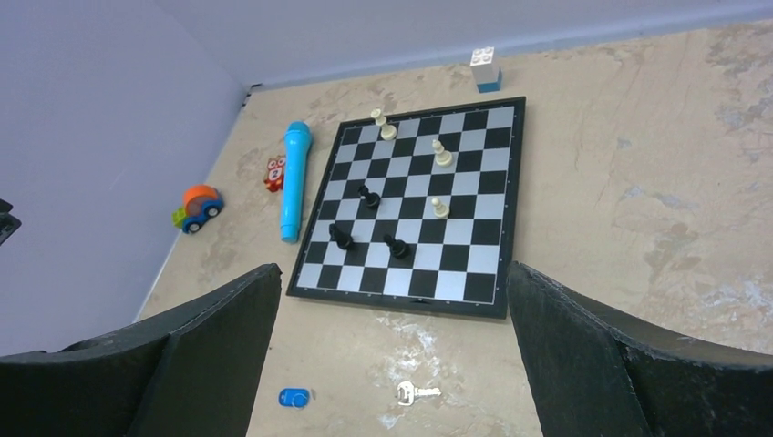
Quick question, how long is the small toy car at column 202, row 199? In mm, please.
101
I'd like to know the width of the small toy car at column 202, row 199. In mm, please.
58
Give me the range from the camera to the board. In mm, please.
481
